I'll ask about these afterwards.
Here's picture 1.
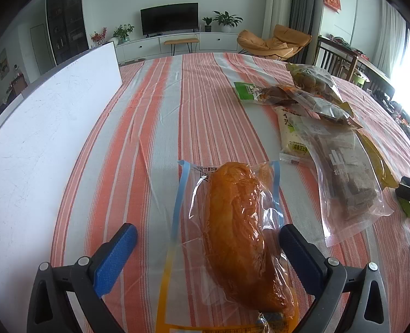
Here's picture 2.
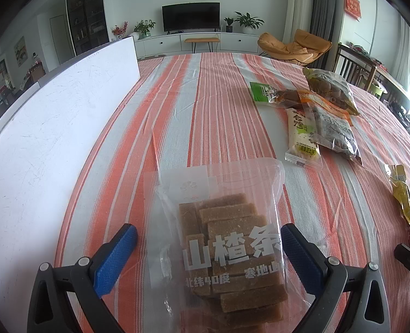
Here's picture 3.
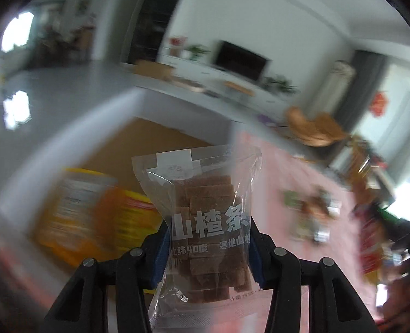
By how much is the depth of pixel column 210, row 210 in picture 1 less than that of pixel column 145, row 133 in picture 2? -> 8 centimeters.
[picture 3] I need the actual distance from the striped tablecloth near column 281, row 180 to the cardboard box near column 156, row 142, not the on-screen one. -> 39 centimeters.
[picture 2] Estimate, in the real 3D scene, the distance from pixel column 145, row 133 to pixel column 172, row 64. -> 28 centimeters.
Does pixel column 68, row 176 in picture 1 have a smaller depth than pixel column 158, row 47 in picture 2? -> Yes.
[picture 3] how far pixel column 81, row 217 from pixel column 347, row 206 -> 94 centimeters.
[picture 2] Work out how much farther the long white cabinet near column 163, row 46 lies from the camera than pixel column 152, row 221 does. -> 194 centimeters.
